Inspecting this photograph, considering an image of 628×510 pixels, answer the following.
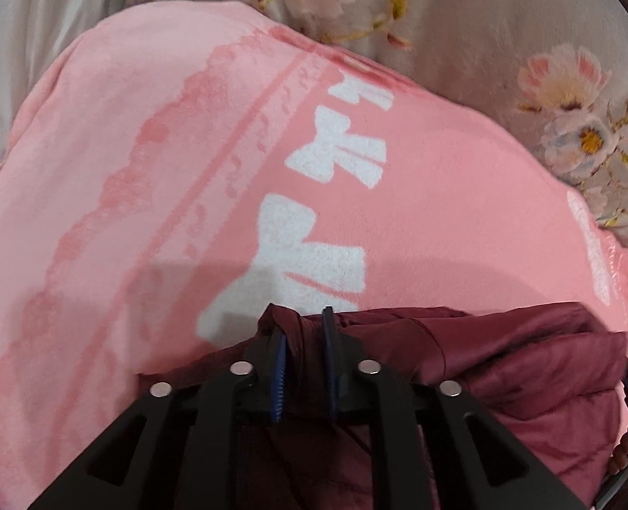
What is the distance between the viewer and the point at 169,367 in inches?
4.92

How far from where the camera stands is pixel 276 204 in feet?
0.66

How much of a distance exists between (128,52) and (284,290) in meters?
0.31

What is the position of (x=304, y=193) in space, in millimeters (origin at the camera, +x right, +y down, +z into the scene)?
(-8, -51, 216)

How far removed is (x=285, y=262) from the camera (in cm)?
17.9

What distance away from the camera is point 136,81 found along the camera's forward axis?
0.593 feet

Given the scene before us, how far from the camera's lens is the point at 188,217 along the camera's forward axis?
7.09 inches

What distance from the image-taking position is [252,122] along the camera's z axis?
0.23 m

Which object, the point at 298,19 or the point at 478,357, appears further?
the point at 298,19

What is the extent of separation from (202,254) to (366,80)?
355 millimetres

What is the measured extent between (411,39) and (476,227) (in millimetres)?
303

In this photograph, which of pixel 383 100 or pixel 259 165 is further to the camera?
pixel 383 100

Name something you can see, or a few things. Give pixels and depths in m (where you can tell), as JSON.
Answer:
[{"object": "maroon padded jacket", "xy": [522, 373]}, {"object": "grey floral bedsheet", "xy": [500, 32]}, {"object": "pink blanket", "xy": [132, 161], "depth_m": 0.177}]

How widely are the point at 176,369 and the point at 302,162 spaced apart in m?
0.20

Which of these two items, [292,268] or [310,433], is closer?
[310,433]

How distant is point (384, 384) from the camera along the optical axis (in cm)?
7.1

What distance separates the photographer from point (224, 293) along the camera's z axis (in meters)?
0.16

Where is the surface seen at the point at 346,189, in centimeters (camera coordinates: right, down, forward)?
(2.9, -5.9, 23.4)
